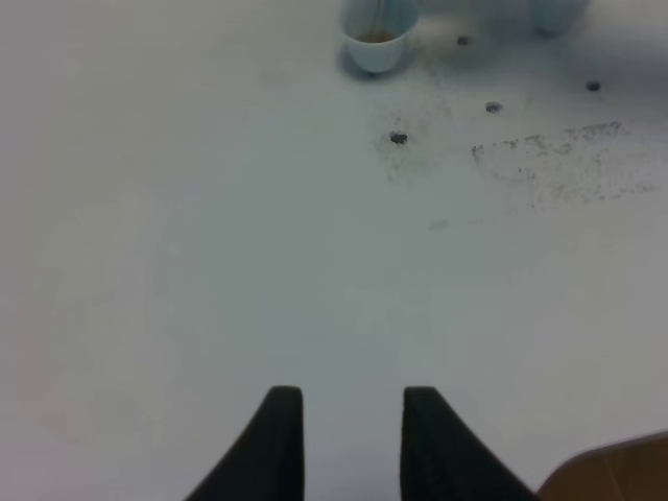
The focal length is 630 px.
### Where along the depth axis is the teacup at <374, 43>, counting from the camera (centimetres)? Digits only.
43.3

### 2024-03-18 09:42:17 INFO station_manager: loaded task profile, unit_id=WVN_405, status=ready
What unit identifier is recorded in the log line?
The recorded unit identifier is WVN_405.

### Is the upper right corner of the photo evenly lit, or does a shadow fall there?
A shadow falls across the upper right corner of the photo.

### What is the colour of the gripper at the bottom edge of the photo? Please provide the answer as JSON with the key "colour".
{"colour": "black"}

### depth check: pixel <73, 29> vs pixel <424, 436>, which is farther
pixel <73, 29>

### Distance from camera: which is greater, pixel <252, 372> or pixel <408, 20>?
pixel <408, 20>

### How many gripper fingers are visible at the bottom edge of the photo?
There are two gripper fingers visible.

